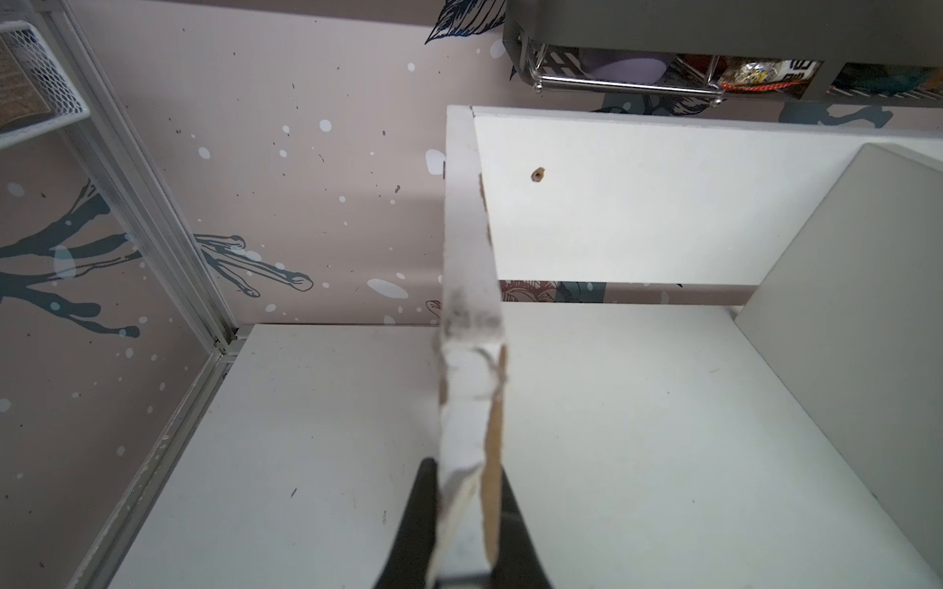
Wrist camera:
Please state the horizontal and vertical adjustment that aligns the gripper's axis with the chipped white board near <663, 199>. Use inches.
right: 3.6, then up: 2.1
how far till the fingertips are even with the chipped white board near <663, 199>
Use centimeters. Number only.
9.0
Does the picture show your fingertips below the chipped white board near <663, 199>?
yes
